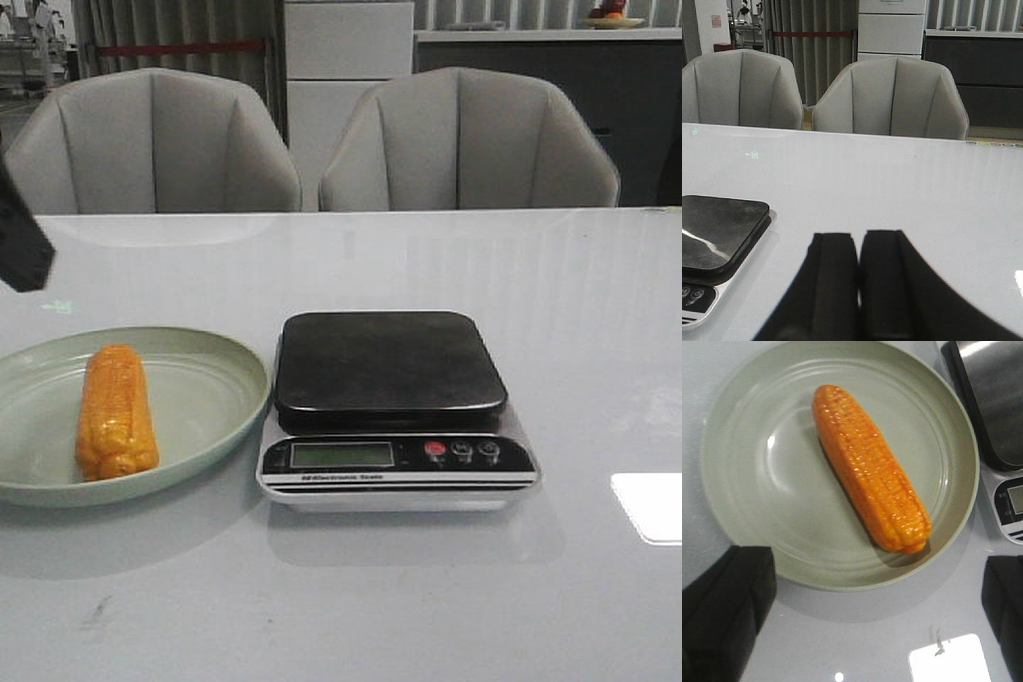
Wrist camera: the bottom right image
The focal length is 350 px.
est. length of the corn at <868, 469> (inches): 5
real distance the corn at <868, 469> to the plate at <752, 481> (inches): 3
